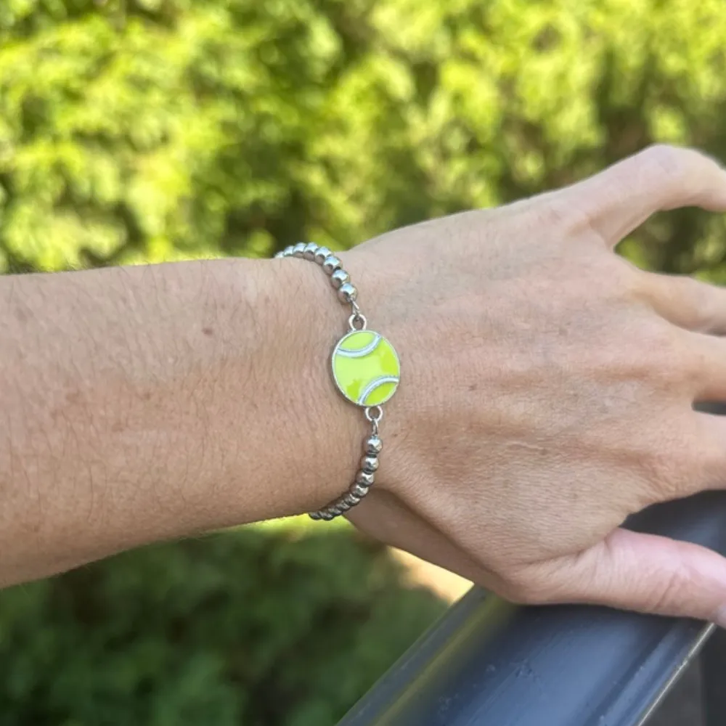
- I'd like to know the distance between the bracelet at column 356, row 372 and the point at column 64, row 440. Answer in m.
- 0.06 meters
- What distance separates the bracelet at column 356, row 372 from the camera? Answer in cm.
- That's 28 centimeters.
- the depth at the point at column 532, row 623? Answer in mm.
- It's 271 millimeters away.
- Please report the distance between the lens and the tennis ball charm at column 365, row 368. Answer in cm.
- Looks like 28 centimeters.
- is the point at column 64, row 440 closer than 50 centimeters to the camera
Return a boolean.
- true
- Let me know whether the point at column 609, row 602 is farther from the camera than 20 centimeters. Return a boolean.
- true
